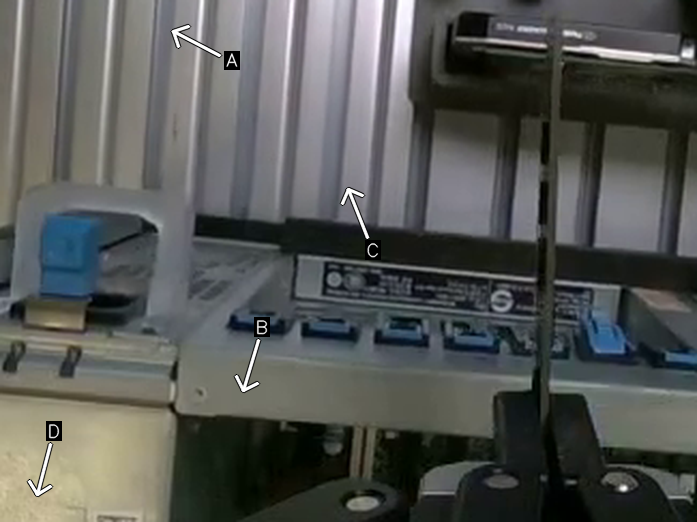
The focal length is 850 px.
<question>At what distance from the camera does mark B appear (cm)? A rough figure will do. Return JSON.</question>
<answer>{"estimate_cm": 23}</answer>
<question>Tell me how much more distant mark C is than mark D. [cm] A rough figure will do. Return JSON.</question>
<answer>{"estimate_cm": 15}</answer>
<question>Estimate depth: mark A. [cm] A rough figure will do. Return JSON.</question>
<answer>{"estimate_cm": 38}</answer>
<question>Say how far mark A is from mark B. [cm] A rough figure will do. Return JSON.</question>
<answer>{"estimate_cm": 21}</answer>
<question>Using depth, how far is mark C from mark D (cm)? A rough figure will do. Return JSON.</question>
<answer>{"estimate_cm": 19}</answer>
